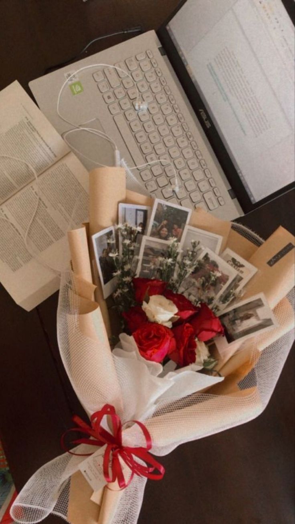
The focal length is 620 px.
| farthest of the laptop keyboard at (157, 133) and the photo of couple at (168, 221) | the laptop keyboard |
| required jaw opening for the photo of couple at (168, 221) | 6.1 centimeters |
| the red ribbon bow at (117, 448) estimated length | 12.7 centimeters |
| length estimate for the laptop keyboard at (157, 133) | 27.6 centimeters |
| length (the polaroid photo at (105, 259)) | 8.8 centimeters |
